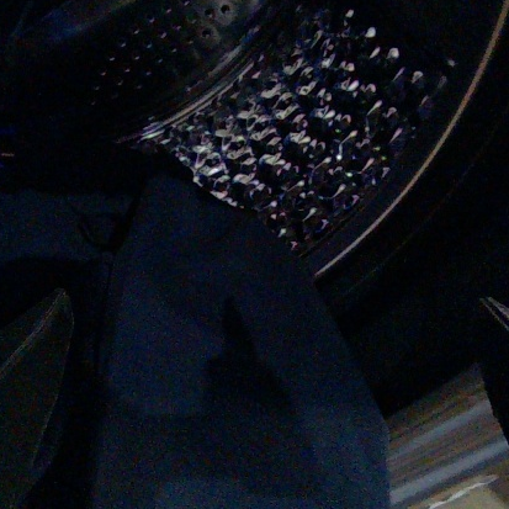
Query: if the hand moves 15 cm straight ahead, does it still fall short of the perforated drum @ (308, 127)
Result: yes
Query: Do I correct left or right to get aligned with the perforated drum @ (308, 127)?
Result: It's right for the perforated drum @ (308, 127).
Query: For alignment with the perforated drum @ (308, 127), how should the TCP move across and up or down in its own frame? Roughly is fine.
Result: You'd move 7 cm right and 8 cm down.
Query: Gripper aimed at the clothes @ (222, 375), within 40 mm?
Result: no
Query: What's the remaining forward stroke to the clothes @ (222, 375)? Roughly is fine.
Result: 7 cm more.
